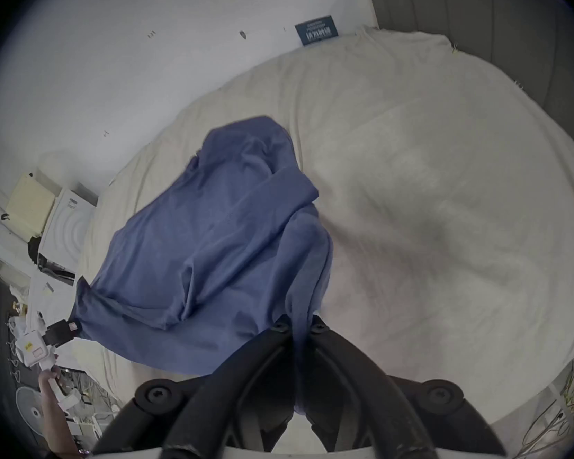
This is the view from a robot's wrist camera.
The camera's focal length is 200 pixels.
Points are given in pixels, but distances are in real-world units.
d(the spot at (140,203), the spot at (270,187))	0.474m.
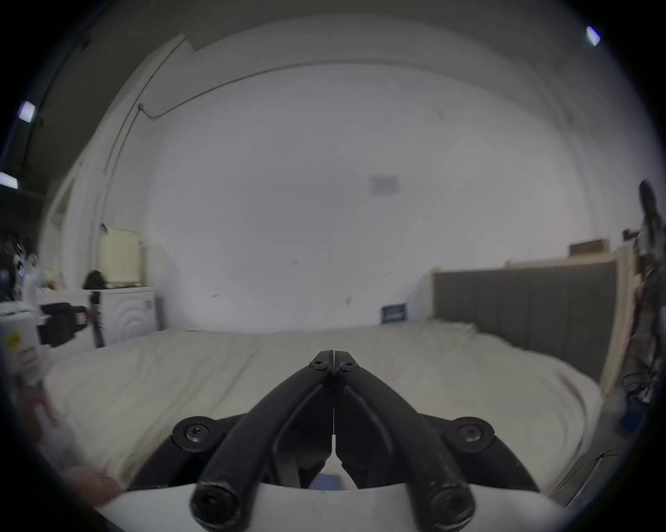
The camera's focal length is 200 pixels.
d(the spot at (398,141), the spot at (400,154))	0.162m.
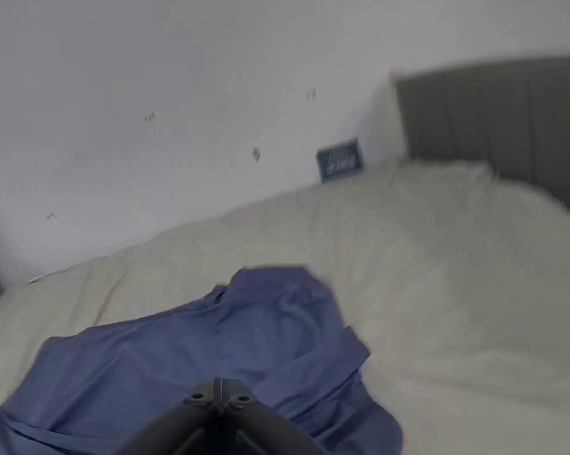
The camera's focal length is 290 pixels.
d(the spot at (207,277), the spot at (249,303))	0.226m.
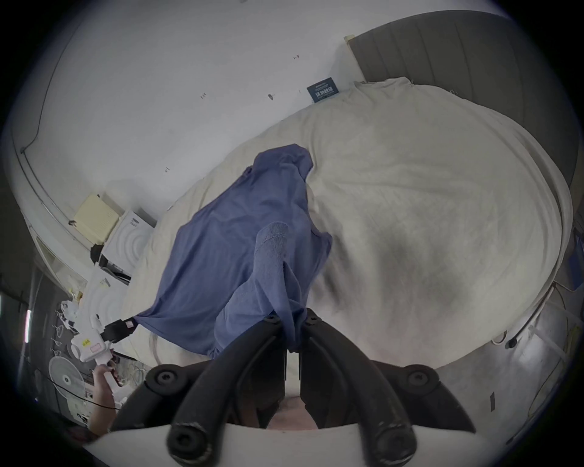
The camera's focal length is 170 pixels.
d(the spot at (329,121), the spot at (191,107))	0.962m.
